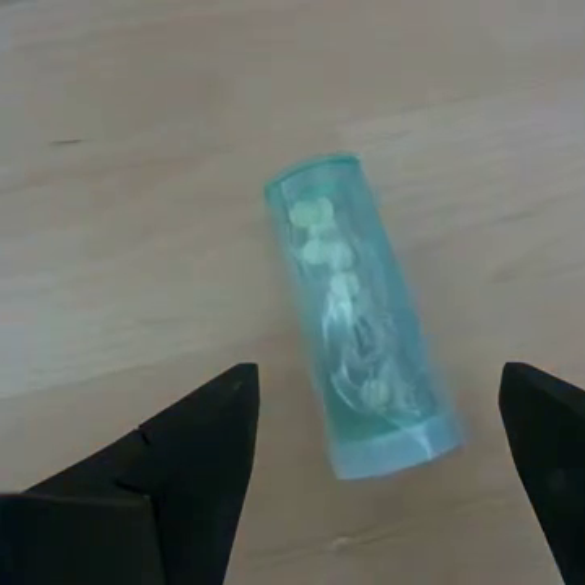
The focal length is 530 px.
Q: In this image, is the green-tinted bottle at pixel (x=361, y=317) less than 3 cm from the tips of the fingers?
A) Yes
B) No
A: A
